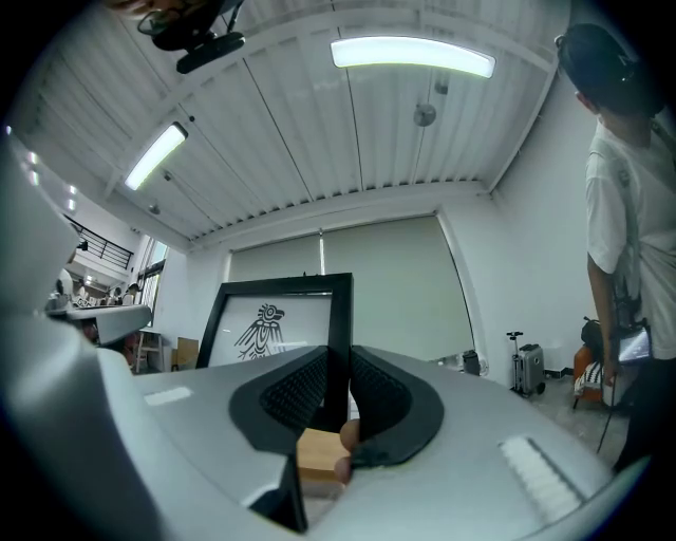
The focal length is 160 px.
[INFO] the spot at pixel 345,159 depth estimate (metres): 1.58
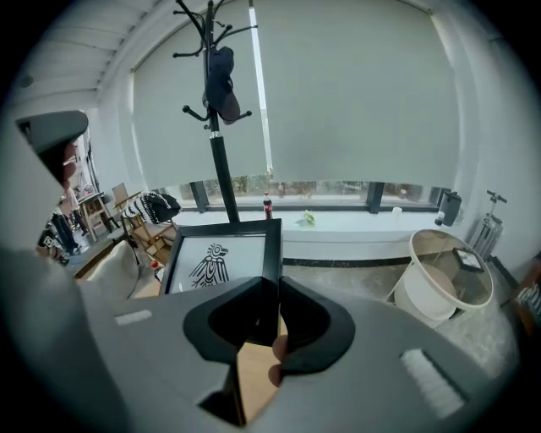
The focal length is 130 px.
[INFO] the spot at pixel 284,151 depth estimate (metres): 0.83
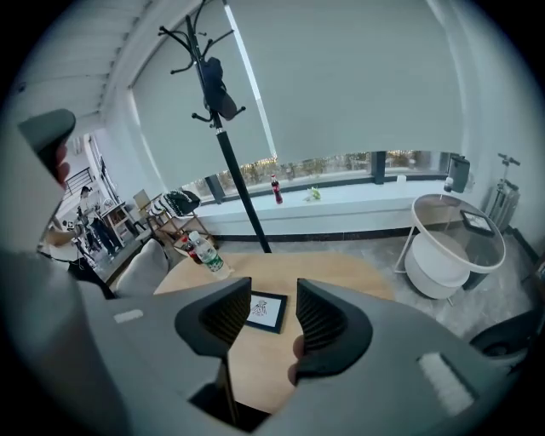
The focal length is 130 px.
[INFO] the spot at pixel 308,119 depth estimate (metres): 0.76
